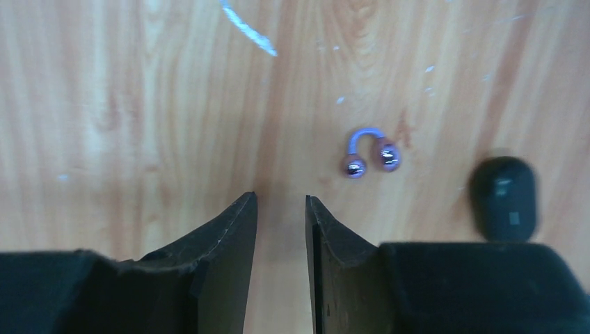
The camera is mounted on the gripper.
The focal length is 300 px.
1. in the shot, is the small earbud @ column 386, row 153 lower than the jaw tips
no
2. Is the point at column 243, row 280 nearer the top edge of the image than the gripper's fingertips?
no
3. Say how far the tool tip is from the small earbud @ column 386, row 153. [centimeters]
6.6 cm
